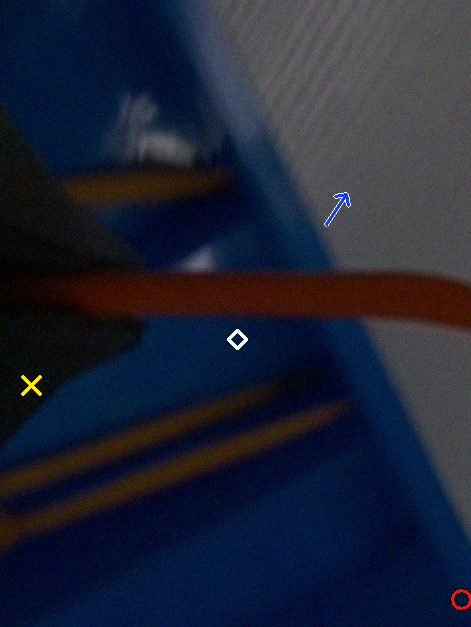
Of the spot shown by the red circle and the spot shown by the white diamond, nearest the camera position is the spot shown by the red circle.
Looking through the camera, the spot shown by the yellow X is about 3.7 in away.
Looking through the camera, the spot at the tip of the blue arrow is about 12.2 in away.
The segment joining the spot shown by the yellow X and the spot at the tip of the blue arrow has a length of 9.1 in.
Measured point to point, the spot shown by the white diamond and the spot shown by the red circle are 4.6 in apart.
